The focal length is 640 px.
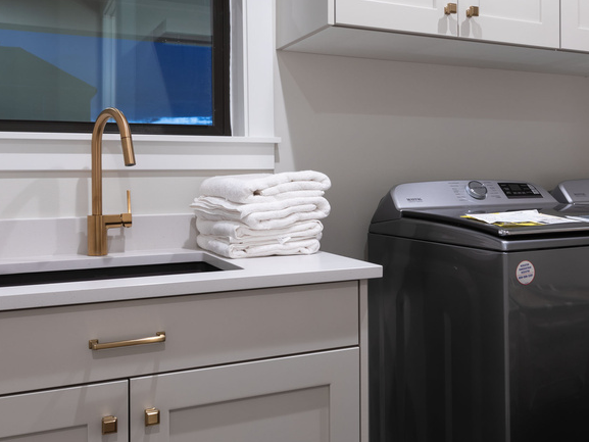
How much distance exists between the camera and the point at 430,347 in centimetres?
168

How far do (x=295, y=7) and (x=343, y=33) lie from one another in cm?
19

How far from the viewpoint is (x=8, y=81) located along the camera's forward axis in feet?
5.79

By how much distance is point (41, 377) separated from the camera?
117 centimetres

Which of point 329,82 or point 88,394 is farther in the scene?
point 329,82

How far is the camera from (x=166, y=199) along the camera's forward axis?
5.95 feet

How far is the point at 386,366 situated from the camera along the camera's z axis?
1926mm

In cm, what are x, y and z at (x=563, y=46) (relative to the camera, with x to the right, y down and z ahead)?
(79, -51, 180)

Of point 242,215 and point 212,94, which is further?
point 212,94

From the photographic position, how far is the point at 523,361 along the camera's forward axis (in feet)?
4.65

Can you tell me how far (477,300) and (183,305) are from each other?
675 mm

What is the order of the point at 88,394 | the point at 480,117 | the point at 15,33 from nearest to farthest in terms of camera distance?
1. the point at 88,394
2. the point at 15,33
3. the point at 480,117

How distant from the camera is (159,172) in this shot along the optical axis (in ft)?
5.91

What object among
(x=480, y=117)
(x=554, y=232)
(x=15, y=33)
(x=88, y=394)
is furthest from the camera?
(x=480, y=117)

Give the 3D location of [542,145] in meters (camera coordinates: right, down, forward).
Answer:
(0.90, -0.27, 2.25)

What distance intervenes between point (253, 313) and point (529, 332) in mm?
621

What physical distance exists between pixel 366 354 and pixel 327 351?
86 millimetres

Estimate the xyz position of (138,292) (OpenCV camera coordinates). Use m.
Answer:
(-0.28, 0.13, 1.20)

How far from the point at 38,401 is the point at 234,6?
125 centimetres

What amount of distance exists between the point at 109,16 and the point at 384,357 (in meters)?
1.27

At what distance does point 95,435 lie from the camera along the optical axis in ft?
3.94

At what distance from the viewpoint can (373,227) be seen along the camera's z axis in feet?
6.37

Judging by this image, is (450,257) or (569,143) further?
(569,143)
